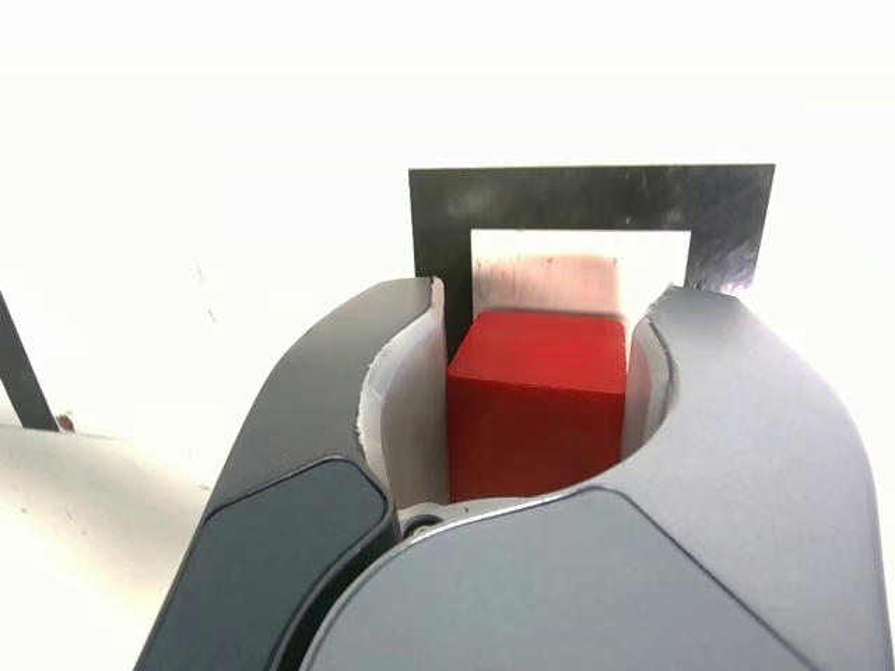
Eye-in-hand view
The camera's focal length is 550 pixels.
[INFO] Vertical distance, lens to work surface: 16 cm
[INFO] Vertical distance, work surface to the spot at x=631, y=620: 12 cm
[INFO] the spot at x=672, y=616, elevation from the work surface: 12 cm
